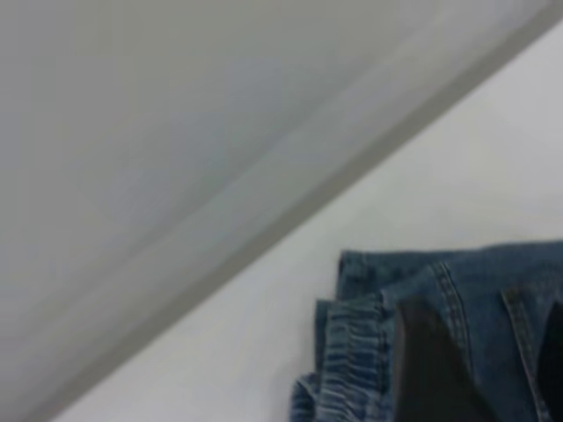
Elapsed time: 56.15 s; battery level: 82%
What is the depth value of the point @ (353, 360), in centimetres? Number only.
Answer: 41.4
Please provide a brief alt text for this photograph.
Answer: Folded denim on a white surface
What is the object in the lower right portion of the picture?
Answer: It is a folded piece of blue denim fabric with visible stitching, which appears to be a garment.
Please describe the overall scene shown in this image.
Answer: A folded blue denim item with visible seams lies on a plain white surface at the lower right. A pale grey area with a darker band along its edge fills the upper left and runs diagonally across the view. Blurred dark shapes appear in front of the denim near the bottom right.
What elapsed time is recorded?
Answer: The recorded elapsed time is 56.15 s.
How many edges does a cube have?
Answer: A cube has twelve edges.
